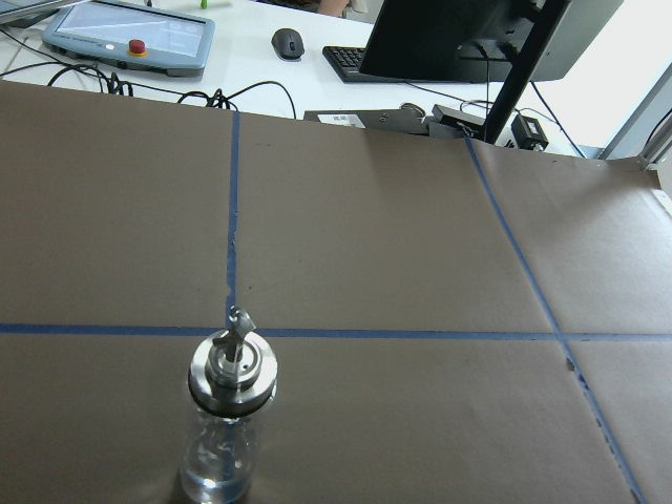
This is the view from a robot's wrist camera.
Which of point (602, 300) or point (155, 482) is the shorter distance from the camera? point (155, 482)
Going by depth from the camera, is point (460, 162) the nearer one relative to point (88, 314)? no
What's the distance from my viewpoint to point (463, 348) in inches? 21.9 in
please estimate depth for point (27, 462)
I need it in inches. 14.7 in
